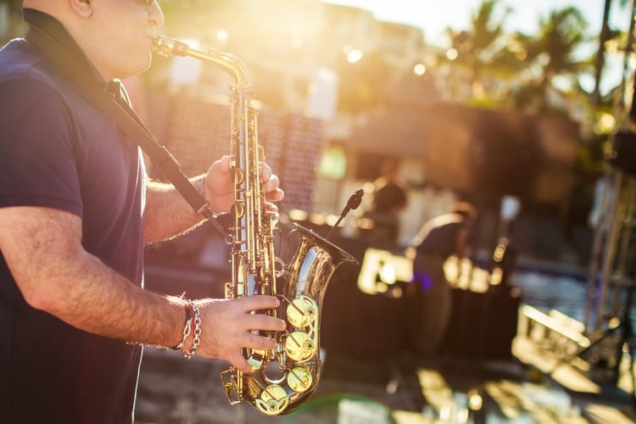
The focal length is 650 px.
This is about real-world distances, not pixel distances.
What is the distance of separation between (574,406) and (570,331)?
2.15m

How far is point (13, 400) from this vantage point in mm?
1556

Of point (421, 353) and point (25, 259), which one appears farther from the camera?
point (421, 353)

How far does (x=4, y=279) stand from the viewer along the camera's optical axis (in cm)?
154

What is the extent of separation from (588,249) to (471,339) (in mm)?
22192

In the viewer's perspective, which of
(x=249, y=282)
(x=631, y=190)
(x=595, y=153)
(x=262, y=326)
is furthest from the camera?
(x=595, y=153)

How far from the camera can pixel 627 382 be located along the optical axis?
299 inches

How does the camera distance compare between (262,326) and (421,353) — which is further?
(421,353)

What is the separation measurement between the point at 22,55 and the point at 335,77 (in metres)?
9.43

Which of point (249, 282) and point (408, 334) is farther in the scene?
point (408, 334)

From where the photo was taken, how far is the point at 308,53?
2217cm

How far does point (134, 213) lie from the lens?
1.79m

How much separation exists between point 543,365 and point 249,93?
21.8 ft

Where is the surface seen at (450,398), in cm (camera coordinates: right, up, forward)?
(130, -182, 637)

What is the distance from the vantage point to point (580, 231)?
28.5 meters

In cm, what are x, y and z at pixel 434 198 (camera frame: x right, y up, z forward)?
(505, 57, 2823)

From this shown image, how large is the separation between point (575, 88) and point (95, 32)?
115 ft

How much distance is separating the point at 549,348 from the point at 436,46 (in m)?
33.1

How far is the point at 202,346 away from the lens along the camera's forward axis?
5.30 ft

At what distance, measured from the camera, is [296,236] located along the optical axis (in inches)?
95.5

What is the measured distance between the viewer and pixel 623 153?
6828mm

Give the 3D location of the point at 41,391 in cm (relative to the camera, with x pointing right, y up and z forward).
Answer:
(-67, -43, 158)

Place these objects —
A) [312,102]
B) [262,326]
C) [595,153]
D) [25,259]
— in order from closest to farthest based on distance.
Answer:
[25,259] → [262,326] → [312,102] → [595,153]
